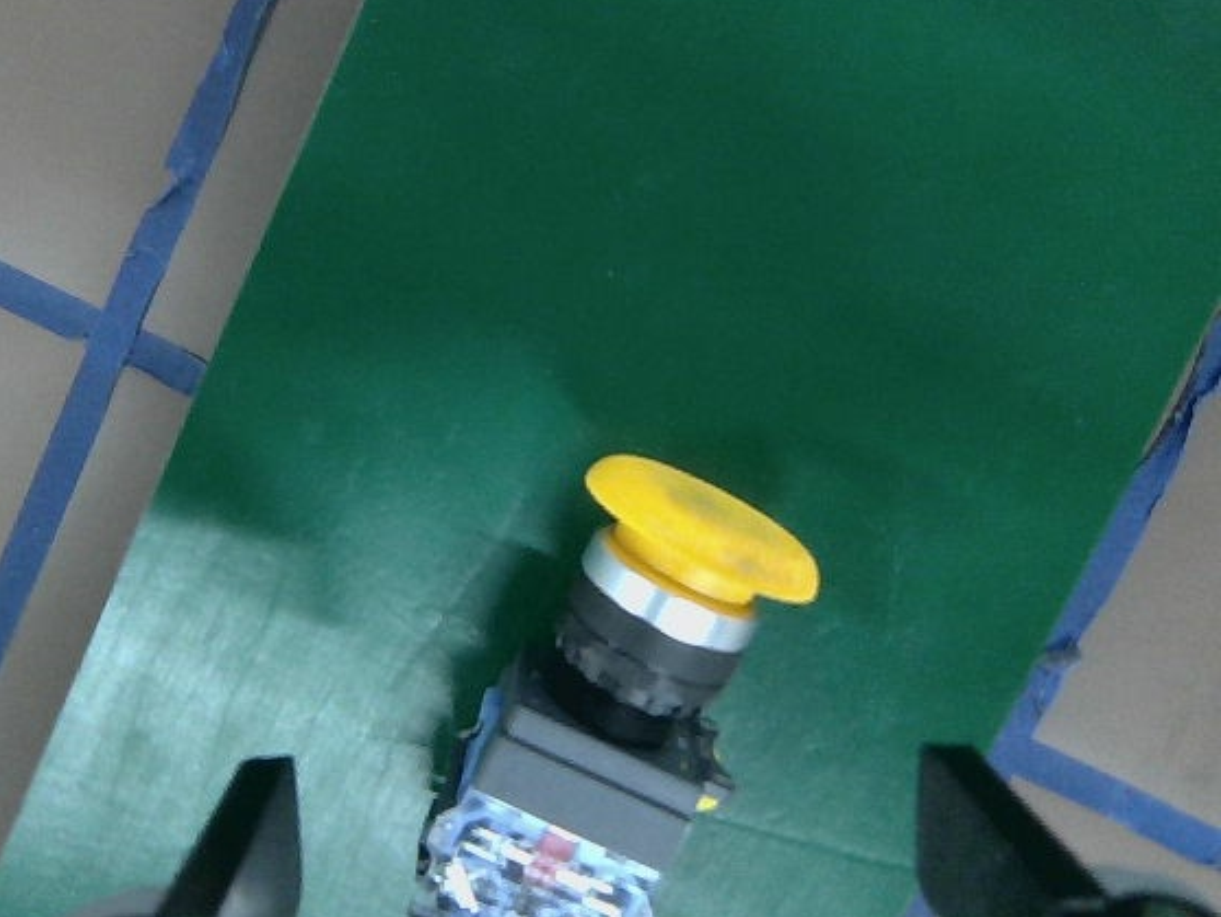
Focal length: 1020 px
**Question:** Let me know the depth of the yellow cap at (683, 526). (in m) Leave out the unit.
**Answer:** 0.156

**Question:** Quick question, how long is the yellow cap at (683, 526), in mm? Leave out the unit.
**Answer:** 39

